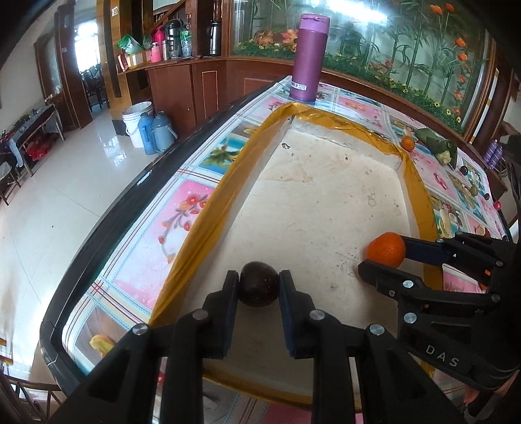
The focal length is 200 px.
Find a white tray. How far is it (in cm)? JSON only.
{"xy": [325, 195], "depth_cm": 19.4}
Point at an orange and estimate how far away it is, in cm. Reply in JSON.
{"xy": [385, 249], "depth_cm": 12.5}
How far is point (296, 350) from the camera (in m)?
0.064
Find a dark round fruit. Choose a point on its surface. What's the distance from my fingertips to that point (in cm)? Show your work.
Where the fingertips would meet: at (256, 276), depth ≈ 13.1 cm
Dark round fruit: at (258, 288), depth ≈ 10.8 cm
Forward = object depth - fingertip depth = 10.8 - 13.1 = -2.3 cm
Right of the fingertips ≈ 0.1 cm
Down from the fingertips ≈ 0.1 cm
Total distance = sqrt(forward^2 + right^2 + down^2) = sqrt((-2.3)^2 + 0.1^2 + 0.1^2) = 2.3 cm
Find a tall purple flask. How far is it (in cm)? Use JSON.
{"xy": [309, 58], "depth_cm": 29.7}
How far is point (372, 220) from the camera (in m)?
0.180
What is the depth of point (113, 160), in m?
1.437
